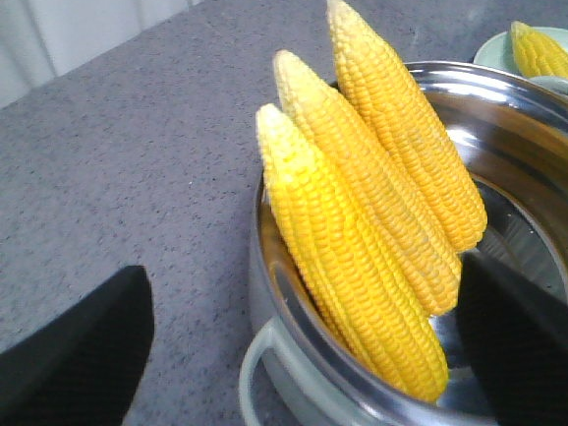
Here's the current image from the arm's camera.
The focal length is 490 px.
distance, fingertips to the pot (metres): 0.28
